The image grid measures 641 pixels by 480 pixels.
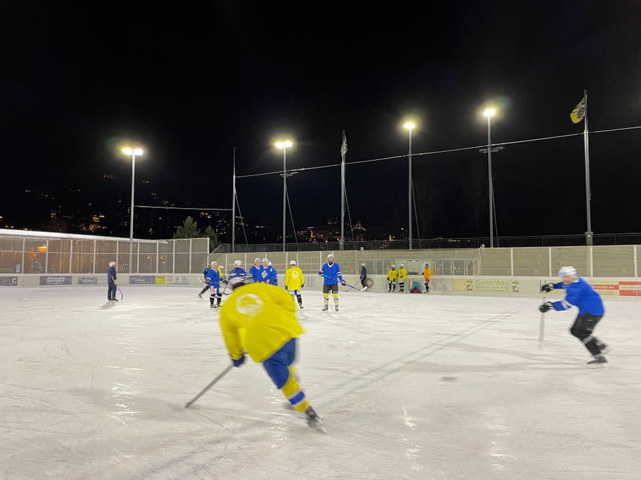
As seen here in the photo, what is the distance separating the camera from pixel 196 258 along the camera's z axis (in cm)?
3092

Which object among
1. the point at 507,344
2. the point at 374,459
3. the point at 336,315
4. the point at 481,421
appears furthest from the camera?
the point at 336,315

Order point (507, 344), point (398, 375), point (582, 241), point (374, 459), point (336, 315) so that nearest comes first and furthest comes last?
1. point (374, 459)
2. point (398, 375)
3. point (507, 344)
4. point (336, 315)
5. point (582, 241)

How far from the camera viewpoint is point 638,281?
1766 centimetres

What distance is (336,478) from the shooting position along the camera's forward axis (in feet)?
8.30

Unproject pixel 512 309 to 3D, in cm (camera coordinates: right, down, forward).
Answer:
(639, 232, 1388)

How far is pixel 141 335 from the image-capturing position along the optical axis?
822cm

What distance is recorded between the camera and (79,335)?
322 inches

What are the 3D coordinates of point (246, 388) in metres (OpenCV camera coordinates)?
(-0.81, 1.64, 4.60)

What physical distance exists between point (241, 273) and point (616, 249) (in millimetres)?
19513

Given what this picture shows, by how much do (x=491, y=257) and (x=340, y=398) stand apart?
61.3 ft

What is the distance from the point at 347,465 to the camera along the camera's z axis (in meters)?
2.72

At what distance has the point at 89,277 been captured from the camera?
29.5 meters

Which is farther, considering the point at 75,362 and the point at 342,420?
the point at 75,362

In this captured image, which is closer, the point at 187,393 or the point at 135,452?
the point at 135,452

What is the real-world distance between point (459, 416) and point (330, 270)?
914 centimetres

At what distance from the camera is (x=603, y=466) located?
8.87 ft

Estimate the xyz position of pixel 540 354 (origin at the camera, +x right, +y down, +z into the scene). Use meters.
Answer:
(3.42, 1.78, 6.48)

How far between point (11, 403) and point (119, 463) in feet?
6.83

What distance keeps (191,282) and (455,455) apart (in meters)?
29.8

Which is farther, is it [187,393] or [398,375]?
[398,375]

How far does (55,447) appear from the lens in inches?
119

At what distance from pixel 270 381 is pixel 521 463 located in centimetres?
284
